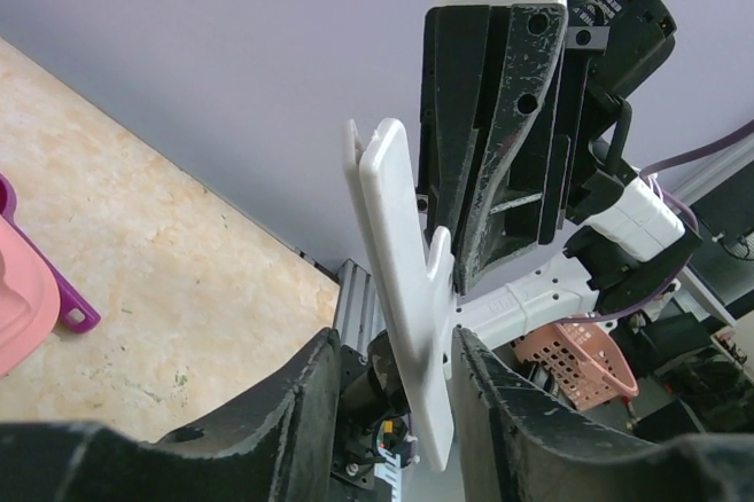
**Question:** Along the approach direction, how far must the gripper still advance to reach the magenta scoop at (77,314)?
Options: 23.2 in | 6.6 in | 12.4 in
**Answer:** 6.6 in

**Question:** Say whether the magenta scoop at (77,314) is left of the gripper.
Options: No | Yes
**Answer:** Yes

